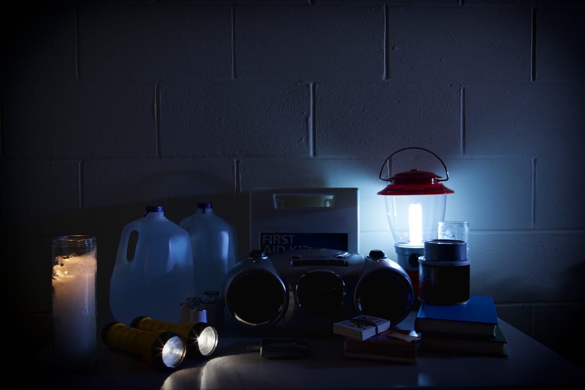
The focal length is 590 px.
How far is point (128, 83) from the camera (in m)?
1.518
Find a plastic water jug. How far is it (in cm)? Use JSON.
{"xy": [151, 269], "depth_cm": 128.9}
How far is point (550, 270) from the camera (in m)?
1.587
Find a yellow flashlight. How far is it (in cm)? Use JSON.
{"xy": [188, 331], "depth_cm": 107.3}
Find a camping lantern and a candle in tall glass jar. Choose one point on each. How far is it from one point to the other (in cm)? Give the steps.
Camping lantern: at (414, 212), depth ≈ 149.1 cm
Candle in tall glass jar: at (73, 301), depth ≈ 105.6 cm
Difference across the image ≈ 71.5 cm
Depth difference = 149.1 − 105.6 = 43.5 cm
Total distance = √(difference across the image² + depth difference²) = √(71.5² + 43.5²) = 83.7 cm
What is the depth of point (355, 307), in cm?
115.8
